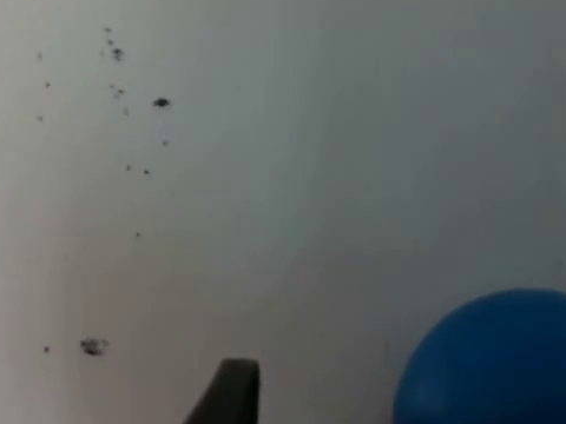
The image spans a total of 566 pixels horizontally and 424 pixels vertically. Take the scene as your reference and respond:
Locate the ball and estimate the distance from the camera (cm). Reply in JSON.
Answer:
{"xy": [530, 386], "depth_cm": 10.0}

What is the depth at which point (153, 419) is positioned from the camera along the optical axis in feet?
0.47

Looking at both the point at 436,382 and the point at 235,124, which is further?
the point at 235,124

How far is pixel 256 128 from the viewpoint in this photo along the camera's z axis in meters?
0.14

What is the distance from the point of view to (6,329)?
0.471 ft

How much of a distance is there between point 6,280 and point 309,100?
0.226ft

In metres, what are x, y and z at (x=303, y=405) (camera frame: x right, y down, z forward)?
(0.004, 0.038, 0.141)

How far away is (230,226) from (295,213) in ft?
0.04

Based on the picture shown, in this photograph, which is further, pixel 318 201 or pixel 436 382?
pixel 318 201

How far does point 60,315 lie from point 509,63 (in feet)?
0.32

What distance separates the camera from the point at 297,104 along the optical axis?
134 mm

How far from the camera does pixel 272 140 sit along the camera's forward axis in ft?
0.44

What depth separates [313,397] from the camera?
14.0 centimetres

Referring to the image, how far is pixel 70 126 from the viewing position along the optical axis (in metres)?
0.14

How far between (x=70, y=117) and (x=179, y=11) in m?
0.03

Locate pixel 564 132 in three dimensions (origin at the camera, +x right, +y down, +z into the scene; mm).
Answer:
(51, -14, 131)

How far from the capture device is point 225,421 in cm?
9.3
